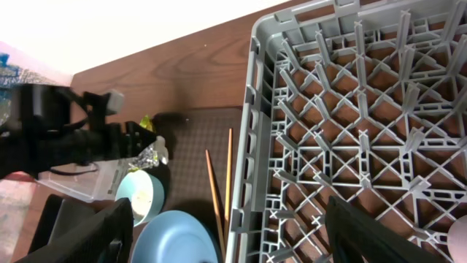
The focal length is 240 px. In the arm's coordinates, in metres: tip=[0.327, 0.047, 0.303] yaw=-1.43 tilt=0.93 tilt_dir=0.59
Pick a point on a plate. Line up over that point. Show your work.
Plate: pixel (174, 241)
Where the gripper would land: (338, 223)
Gap right in the picture ~ -0.305 m
Gap up in the picture ~ -0.034 m
Picture right, in the arm's axes = (cos(yaw), sin(yaw)) = (cos(-1.43), sin(-1.43)) = (0.140, -0.990)
Picture up, in the arm's axes = (-sin(yaw), cos(yaw)) = (0.990, 0.140)
Move = gap right * picture right + gap up * picture up = -0.305 * (0.140, -0.990) + (-0.034) * (0.990, 0.140) = (-0.076, 0.297) m
Target = tip + move = (0.327, 0.047) + (-0.076, 0.297) = (0.251, 0.344) m
Distance to move = sqrt((-0.076)**2 + 0.297**2) = 0.307 m
Lined up to begin with (within 0.02 m)? 0.307 >= 0.02, so no
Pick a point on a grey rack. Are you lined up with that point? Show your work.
Grey rack: pixel (305, 47)
Where the gripper would land: (338, 223)
Gap right in the picture ~ -0.010 m
Gap up in the picture ~ 0.308 m
Picture right, in the arm's axes = (cos(yaw), sin(yaw)) = (cos(-1.43), sin(-1.43)) = (0.140, -0.990)
Picture up, in the arm's axes = (-sin(yaw), cos(yaw)) = (0.990, 0.140)
Move = gap right * picture right + gap up * picture up = -0.010 * (0.140, -0.990) + 0.308 * (0.990, 0.140) = (0.304, 0.053) m
Target = tip + move = (0.327, 0.047) + (0.304, 0.053) = (0.631, 0.100) m
Distance to move = sqrt(0.304**2 + 0.053**2) = 0.309 m
Lined up (within 0.02 m)? 0.309 >= 0.02, so no
